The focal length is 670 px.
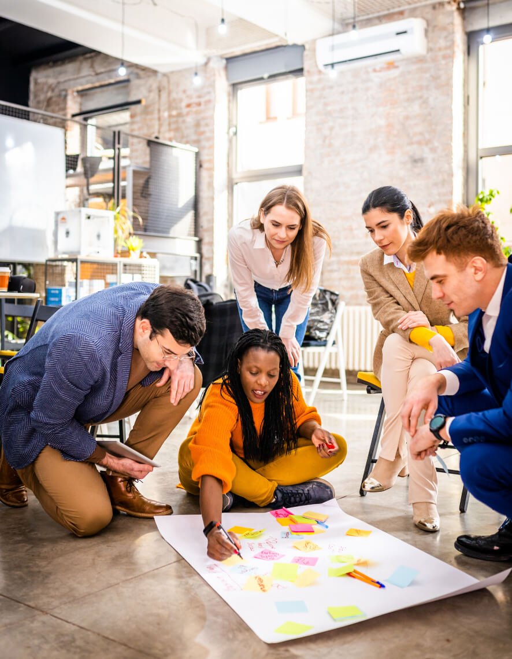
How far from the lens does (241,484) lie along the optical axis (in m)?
2.25

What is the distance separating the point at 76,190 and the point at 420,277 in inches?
226

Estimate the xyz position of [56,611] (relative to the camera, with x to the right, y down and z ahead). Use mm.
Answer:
(-460, 648, 1532)

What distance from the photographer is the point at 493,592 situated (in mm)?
1663

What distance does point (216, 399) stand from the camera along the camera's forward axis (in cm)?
225

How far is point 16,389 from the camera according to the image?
2.05 metres

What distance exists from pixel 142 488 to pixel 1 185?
15.1 feet

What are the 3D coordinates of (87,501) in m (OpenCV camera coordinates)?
(-0.52, 0.53, 2.04)

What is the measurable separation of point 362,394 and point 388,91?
9.18ft

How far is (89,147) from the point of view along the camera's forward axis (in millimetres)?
7875

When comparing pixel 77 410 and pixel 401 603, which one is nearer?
pixel 401 603

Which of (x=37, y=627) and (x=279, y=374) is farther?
(x=279, y=374)

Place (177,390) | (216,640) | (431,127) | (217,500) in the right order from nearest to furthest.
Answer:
(216,640) → (217,500) → (177,390) → (431,127)

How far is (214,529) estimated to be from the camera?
1779 mm

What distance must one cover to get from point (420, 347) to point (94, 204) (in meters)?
5.59

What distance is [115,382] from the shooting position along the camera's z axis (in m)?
2.05

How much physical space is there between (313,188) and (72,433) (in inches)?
200

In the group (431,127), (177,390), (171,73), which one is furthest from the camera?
(171,73)

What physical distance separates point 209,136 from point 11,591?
6.30 meters

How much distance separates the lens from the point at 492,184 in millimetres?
6031

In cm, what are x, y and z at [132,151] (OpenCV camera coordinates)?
(-138, -199, 746)

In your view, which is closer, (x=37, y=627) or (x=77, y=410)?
(x=37, y=627)

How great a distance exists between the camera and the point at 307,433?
2.38 meters
